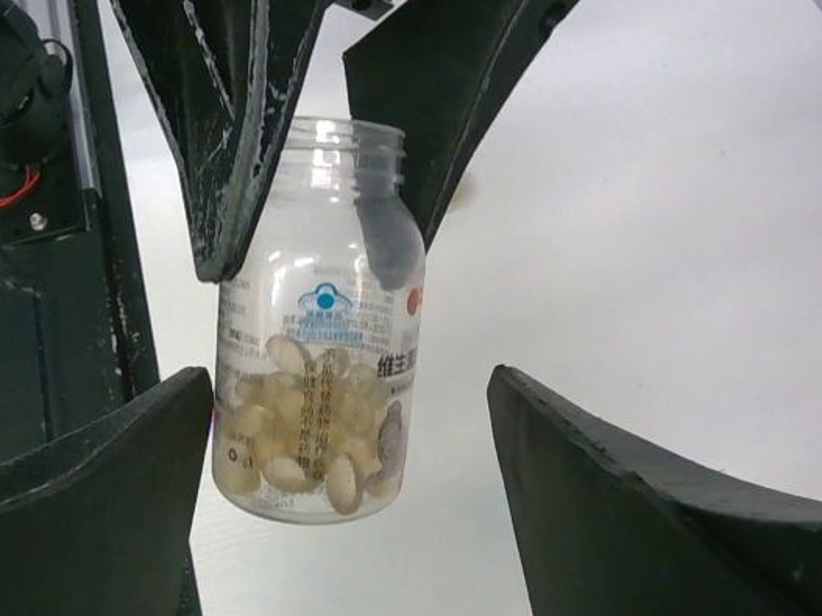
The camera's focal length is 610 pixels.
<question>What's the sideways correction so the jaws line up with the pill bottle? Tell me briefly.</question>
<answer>About 0.2 inches left.</answer>
